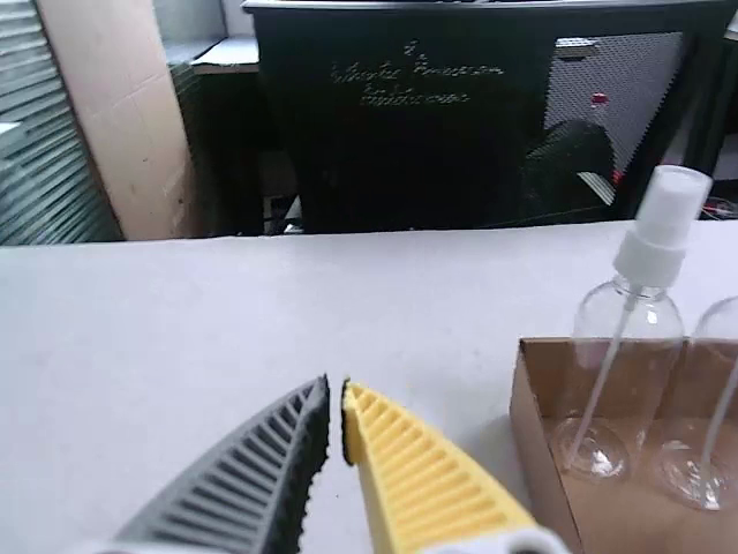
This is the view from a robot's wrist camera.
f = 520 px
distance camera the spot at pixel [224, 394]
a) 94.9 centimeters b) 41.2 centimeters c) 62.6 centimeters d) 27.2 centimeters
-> d
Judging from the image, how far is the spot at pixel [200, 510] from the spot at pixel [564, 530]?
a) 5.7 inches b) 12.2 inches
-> a
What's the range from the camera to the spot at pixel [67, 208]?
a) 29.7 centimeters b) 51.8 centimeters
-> b
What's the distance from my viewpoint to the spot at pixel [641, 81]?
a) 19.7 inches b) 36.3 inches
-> a
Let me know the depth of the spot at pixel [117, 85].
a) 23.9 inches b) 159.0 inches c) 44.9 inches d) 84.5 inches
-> a
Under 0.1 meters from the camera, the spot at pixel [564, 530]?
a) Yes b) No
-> b
